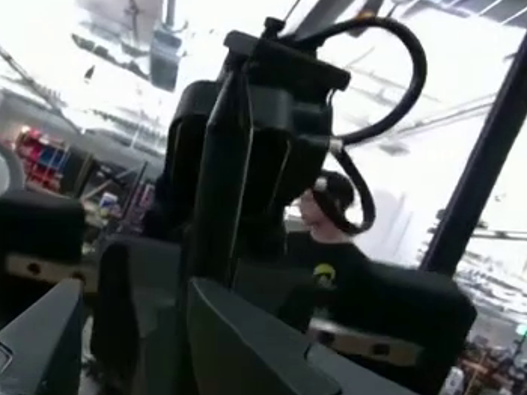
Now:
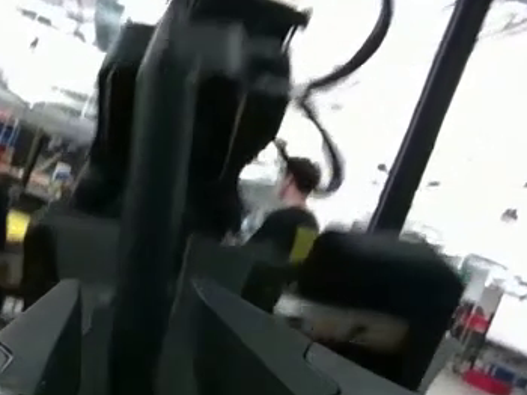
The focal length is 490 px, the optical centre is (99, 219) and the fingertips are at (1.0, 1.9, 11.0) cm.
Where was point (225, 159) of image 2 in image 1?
[270, 199]
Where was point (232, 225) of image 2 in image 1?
[275, 253]
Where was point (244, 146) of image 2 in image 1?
[287, 190]
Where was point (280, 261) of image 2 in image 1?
[315, 286]
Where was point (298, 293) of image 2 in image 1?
[329, 315]
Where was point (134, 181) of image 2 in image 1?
[197, 214]
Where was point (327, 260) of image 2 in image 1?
[356, 288]
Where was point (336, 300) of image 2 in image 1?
[361, 323]
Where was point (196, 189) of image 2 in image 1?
[246, 222]
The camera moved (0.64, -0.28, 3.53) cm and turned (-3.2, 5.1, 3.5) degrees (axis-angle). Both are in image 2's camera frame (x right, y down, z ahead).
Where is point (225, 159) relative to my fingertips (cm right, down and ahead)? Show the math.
Same point in image 1: (270, 199)
Lens distortion: small
With the camera's turn undone = (270, 199) rotated by (3.2, -5.1, -3.5) degrees = (221, 164)
Shift in y = 164 - 159 = 5 px, too small to triangulate
Depth ≈ 16.3 cm
Right of the camera = (x - centre x) × depth / focal length = (225 - 99) × 16.3 / 490 = 4.2 cm
Down from the camera = (y - centre y) × depth / focal length = (159 - 219) × 16.3 / 490 = -2.0 cm
From the fingertips = (right, down, depth) - fingertips = (4.2, -2.0, 16.3) - (1.0, 1.9, 11.0) = (3.2, -3.9, 5.3) cm
If I closed now, would that point be between the fingertips? no
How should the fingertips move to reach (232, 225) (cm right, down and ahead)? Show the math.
Same point in image 1: (275, 253)
Lens distortion: small
With the camera's turn undone = (275, 253) rotated by (3.2, -5.1, -3.5) degrees = (228, 216)
Shift in y = 216 - 225 = -9 px, too small to triangulate
Depth ≈ 17.2 cm
Right of the camera = (x - centre x) × depth / focal length = (232 - 99) × 17.2 / 490 = 4.7 cm
Down from the camera = (y - centre y) × depth / focal length = (225 - 219) × 17.2 / 490 = 0.2 cm
From the fingertips = (right, down, depth) - fingertips = (4.7, 0.2, 17.2) - (1.0, 1.9, 11.0) = (3.7, -1.7, 6.2) cm
If I closed now, would that point be between the fingertips? no
